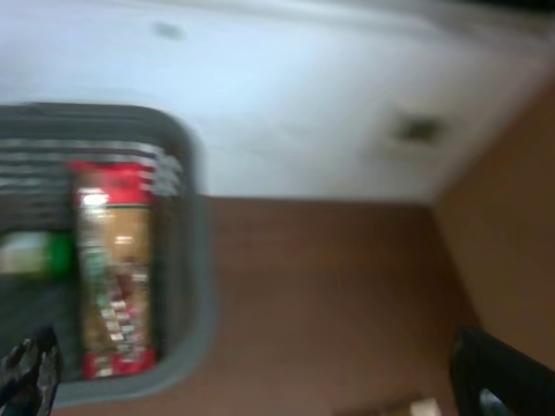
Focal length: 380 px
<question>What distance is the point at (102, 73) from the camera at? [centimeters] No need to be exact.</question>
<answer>Its depth is about 46cm.</answer>
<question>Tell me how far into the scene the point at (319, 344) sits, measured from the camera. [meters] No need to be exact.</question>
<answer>Around 0.61m.</answer>
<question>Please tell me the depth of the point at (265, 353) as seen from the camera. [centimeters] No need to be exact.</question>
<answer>It's roughly 58cm from the lens.</answer>
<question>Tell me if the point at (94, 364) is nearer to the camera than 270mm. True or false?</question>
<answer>false</answer>
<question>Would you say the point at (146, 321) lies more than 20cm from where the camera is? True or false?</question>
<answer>true</answer>
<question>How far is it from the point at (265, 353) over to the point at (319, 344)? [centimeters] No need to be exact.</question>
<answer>The distance is about 9cm.</answer>
